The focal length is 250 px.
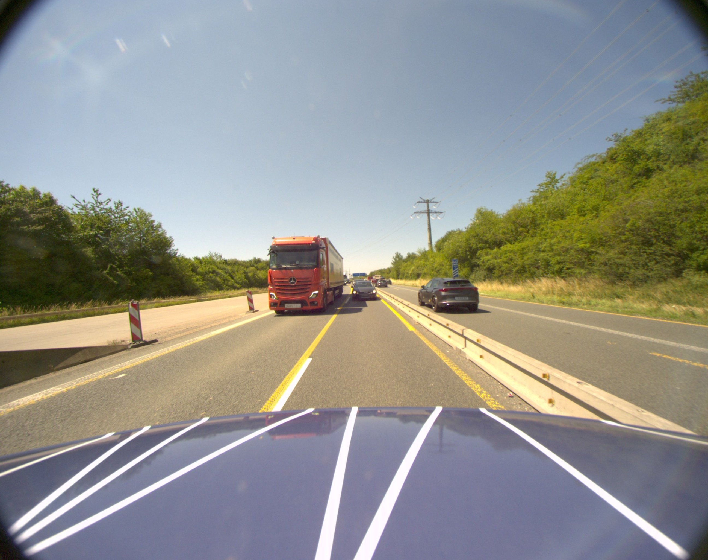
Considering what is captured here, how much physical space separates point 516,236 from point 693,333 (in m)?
18.3

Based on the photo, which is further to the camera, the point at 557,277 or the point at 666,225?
the point at 557,277

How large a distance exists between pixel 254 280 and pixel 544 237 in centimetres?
5967

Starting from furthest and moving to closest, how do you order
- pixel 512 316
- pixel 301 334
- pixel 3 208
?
pixel 3 208 > pixel 512 316 > pixel 301 334

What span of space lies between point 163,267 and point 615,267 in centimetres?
5095

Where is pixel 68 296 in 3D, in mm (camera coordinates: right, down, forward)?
(-28993, 1405, 25127)

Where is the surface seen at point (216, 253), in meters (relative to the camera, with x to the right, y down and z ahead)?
(-38.52, -8.20, 68.85)

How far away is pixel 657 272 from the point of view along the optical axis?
1079 centimetres

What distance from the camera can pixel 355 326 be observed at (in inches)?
343

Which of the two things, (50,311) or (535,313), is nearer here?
(535,313)

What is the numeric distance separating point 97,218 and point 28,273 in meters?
13.3

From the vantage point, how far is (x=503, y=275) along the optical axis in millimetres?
24318

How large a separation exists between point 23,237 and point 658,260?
46235mm

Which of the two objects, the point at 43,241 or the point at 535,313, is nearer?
the point at 535,313

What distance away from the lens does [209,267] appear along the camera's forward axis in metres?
49.4

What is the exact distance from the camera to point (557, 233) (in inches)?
669

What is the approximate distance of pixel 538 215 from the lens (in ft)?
68.4

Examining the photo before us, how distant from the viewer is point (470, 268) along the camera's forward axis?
3021 cm

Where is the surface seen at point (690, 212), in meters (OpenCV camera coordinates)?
(12.93, -2.72, 9.58)

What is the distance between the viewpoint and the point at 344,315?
11615 millimetres

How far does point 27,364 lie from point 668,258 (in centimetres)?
2119

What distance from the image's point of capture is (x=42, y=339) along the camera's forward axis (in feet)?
36.1

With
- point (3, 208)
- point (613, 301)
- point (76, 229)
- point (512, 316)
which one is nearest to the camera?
point (512, 316)
